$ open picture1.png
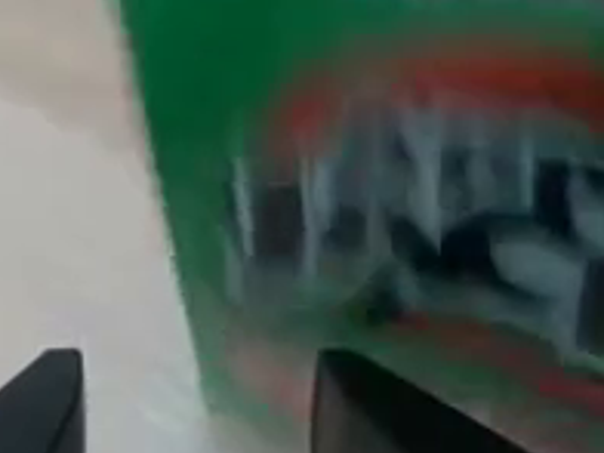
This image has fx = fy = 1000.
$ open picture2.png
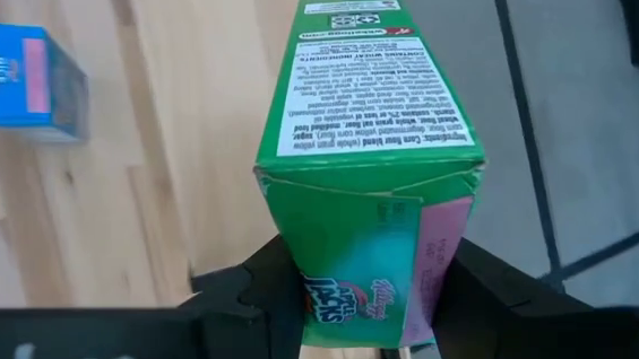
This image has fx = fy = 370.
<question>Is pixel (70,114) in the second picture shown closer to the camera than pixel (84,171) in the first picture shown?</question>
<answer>no</answer>
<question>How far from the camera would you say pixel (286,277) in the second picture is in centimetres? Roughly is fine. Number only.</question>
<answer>8</answer>
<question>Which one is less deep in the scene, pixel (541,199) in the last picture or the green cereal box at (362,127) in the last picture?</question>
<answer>green cereal box at (362,127) in the last picture</answer>
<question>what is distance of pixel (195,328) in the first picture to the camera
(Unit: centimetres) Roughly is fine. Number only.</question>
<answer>13</answer>
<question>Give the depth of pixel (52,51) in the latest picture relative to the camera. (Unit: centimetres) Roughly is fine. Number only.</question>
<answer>28</answer>
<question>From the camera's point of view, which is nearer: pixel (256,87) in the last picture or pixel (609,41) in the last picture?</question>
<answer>pixel (256,87) in the last picture</answer>
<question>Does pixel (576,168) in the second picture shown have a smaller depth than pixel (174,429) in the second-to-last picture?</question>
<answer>no</answer>
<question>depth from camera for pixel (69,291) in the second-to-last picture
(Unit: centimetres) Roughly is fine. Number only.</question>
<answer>16</answer>
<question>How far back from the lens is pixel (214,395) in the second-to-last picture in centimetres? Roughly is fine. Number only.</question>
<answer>15</answer>
